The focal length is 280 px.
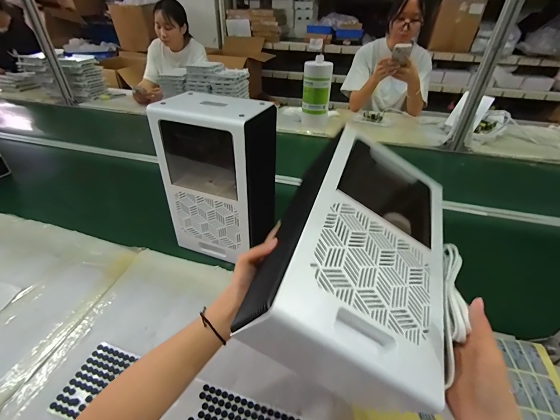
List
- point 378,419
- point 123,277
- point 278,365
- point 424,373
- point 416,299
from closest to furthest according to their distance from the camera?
point 424,373 < point 416,299 < point 378,419 < point 278,365 < point 123,277

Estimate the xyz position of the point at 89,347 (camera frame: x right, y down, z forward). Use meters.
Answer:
(-0.337, 0.242, 0.497)

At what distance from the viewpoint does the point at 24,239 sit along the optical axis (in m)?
0.70

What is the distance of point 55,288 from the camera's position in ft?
1.95

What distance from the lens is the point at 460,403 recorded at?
29.1 cm

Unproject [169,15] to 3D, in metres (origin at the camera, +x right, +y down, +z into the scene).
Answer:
(-0.627, -1.105, 1.601)

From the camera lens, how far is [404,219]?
0.42 metres

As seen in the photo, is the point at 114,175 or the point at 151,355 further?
the point at 114,175

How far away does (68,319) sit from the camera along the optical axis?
21.38 inches

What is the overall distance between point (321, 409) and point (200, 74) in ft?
4.69

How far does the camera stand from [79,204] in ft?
3.42

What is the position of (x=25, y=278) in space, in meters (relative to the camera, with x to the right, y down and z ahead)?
(-0.553, 0.150, 0.612)

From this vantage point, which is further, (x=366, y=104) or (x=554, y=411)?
(x=366, y=104)

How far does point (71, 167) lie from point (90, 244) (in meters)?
0.58

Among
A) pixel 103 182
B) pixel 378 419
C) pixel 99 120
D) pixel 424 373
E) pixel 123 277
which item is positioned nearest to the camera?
pixel 424 373

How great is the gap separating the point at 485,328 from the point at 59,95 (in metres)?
2.17

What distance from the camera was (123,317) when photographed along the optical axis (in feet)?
1.77

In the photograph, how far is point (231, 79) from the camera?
1.35 m

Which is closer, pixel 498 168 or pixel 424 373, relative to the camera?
pixel 424 373

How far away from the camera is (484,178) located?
1.12 meters

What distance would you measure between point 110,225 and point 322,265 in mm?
996

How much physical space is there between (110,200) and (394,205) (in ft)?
3.36

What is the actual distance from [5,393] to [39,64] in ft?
5.87
